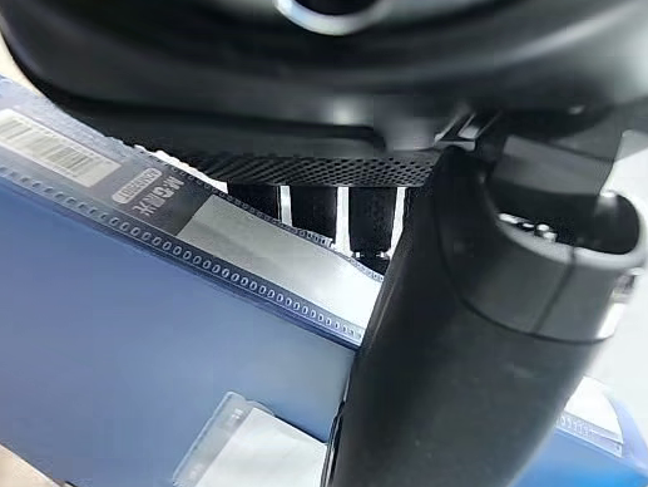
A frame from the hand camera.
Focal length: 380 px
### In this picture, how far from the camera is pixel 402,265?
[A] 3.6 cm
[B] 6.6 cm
B

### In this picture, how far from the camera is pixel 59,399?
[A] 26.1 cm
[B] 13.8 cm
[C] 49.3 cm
B

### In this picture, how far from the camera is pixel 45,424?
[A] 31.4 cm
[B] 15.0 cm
B

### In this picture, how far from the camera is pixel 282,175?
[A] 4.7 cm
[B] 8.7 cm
B

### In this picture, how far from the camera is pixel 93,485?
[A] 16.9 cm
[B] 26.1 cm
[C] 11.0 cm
A

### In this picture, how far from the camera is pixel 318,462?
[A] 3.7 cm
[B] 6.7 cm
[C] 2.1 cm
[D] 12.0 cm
D

